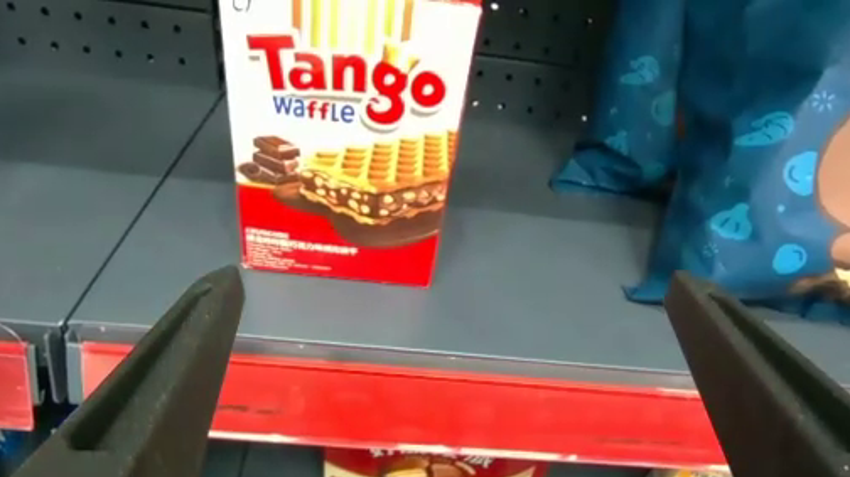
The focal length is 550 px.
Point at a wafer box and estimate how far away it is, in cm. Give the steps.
Pixel: (351, 137)
Edges: (231, 143), (457, 143)
Size in the image = 457 − 231 = 226 px
Real size ≈ 9.6 cm
Depth = focal length × real size ÷ size in the image = 550 × 9.6 ÷ 226 = 23.4 cm
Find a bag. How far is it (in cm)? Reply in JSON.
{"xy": [795, 137], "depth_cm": 25.9}
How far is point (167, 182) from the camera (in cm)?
33.2
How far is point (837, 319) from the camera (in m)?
0.296
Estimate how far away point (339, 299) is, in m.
0.272
